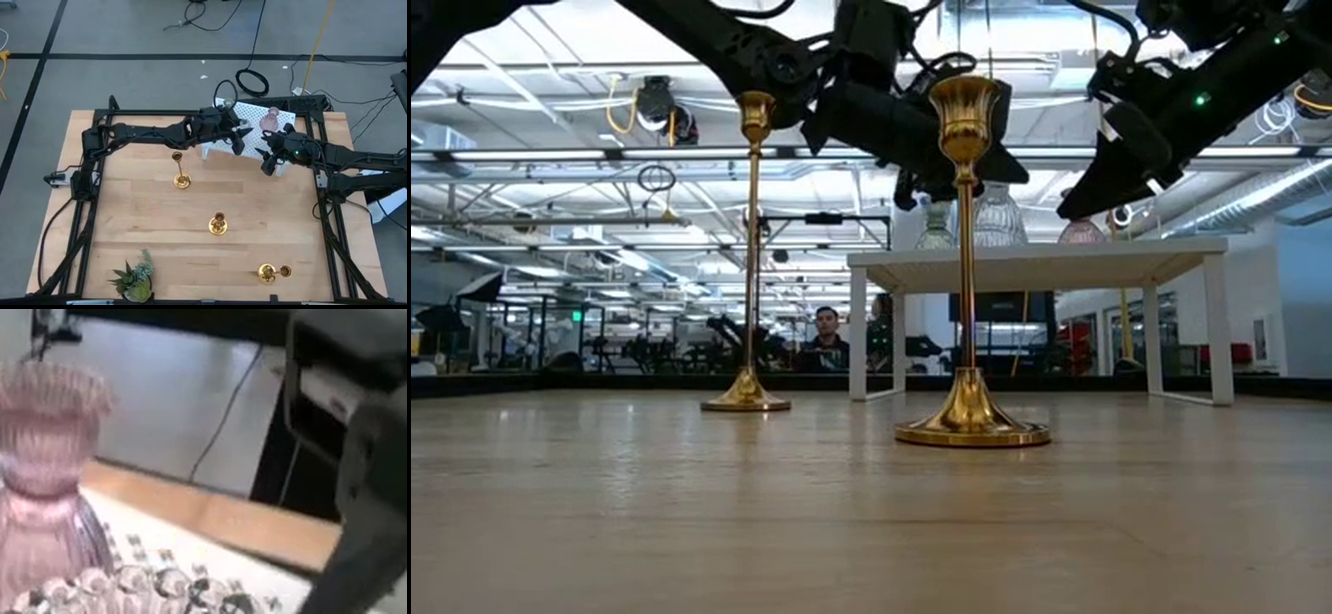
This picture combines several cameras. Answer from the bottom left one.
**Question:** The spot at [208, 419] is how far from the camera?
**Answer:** 291.9 cm.

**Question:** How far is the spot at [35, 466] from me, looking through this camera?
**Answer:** 18.3 cm.

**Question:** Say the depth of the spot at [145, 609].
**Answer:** 9.9 cm.

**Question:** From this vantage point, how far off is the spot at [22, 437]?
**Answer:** 17.9 cm.

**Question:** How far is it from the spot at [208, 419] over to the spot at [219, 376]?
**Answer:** 55.9 cm.

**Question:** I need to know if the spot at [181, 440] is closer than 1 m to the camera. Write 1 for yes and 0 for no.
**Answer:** 0

